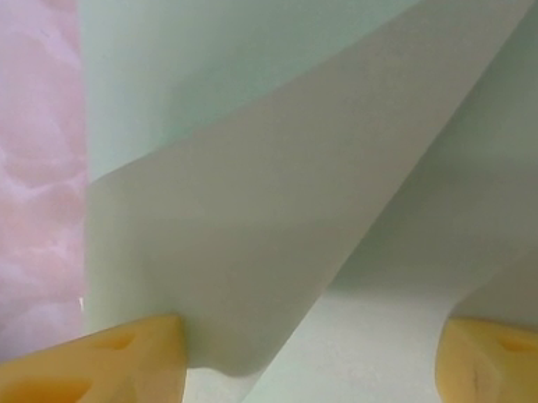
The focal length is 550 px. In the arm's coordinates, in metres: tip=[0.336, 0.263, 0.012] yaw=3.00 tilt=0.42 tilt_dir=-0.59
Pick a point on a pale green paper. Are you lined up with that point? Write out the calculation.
Pale green paper: at (520, 218)
Spot straight below the gripper: (326, 328)
Error right in the picture ≈ 0.030 m
Error up in the picture ≈ 0.026 m
Picture right, in the arm's axes = (cos(yaw), sin(yaw)) = (cos(3.00), sin(3.00)) = (-0.990, 0.141)
Picture up, in the arm's axes = (-sin(yaw), cos(yaw)) = (-0.141, -0.990)
Move = error right × picture right + error up × picture up = 0.030 × (-0.990, 0.141) + 0.026 × (-0.141, -0.990) = (-0.033, -0.022) m
Target = tip + move = (0.336, 0.263) + (-0.033, -0.022) = (0.303, 0.241) m
Distance to move = √((-0.033)² + (-0.022)²) = 0.040 m
Lined up (within 0.02 m)? 0.040 ≥ 0.02, so no
